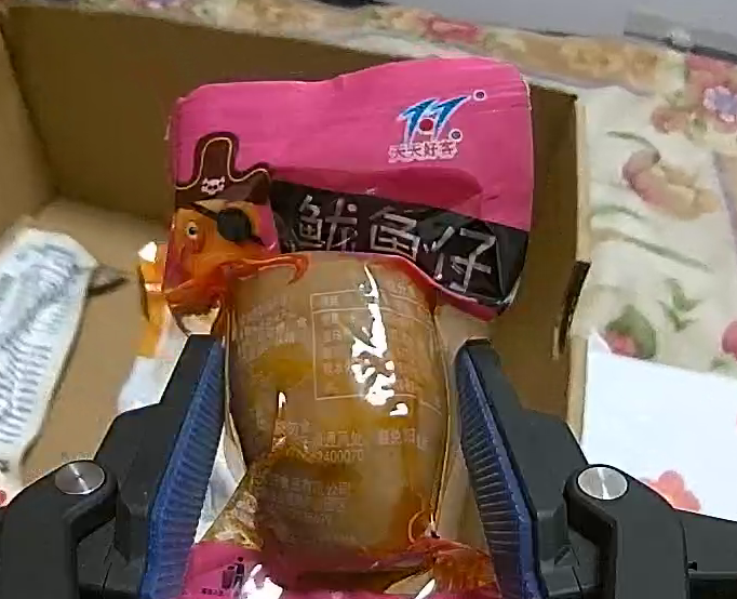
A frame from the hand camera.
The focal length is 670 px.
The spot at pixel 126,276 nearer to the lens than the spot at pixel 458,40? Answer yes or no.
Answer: yes
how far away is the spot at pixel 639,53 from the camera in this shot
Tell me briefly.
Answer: About 111.7 centimeters.
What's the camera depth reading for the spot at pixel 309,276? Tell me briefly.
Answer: Close to 10.7 centimeters.
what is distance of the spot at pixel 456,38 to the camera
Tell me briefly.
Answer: About 114.2 centimeters from the camera.
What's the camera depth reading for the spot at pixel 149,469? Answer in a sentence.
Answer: That's 8.3 centimeters.
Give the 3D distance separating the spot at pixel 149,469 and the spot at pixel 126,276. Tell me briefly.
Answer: approx 26.8 centimeters
